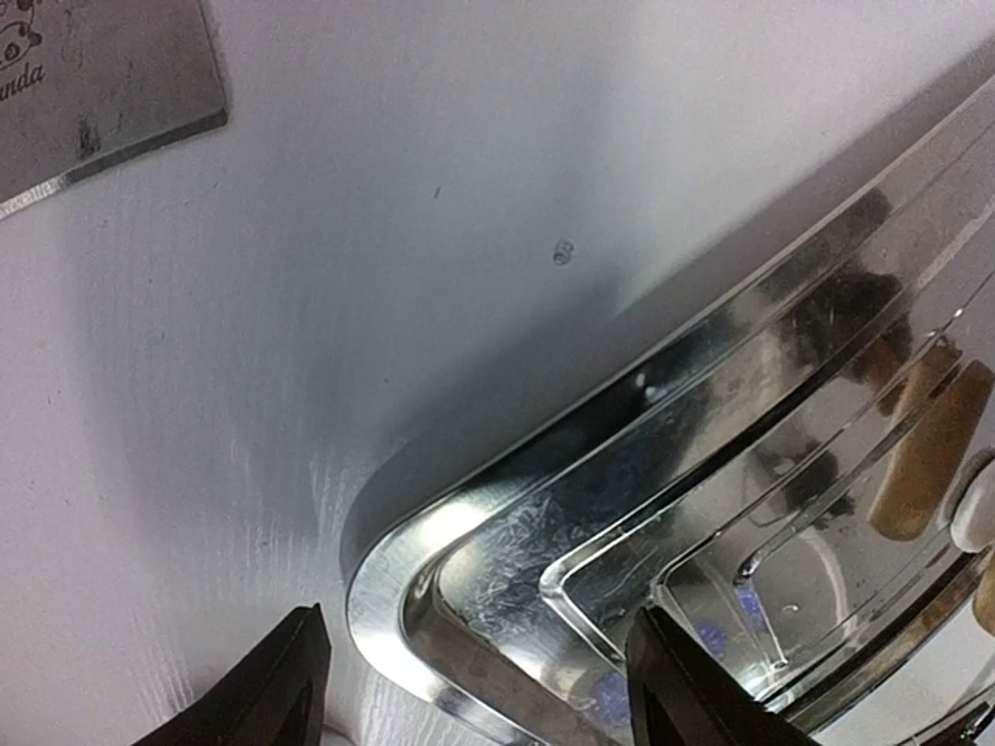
left/right distance from the fingertips to the wooden roller at pixel (x=927, y=457)
Best guess: 15.9 cm to the right.
How much more forward travel do the fingers need to be level with the wooden roller at pixel (x=927, y=457)?
Around 5.2 cm forward.
